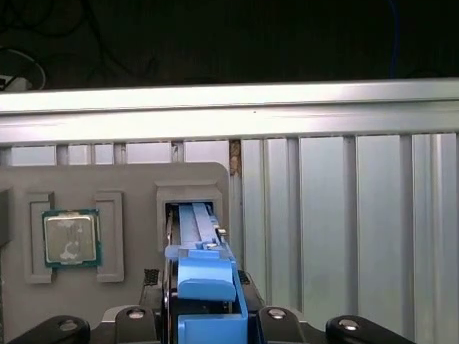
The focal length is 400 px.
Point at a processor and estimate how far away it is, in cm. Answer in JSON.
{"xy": [71, 239], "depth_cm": 25.4}
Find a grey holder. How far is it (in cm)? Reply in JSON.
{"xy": [7, 183], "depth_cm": 26.5}
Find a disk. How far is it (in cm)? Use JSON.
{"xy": [206, 284], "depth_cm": 12.4}
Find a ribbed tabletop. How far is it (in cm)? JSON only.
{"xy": [356, 220], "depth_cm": 27.6}
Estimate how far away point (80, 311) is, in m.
0.267
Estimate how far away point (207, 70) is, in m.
1.102
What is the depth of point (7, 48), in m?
1.104
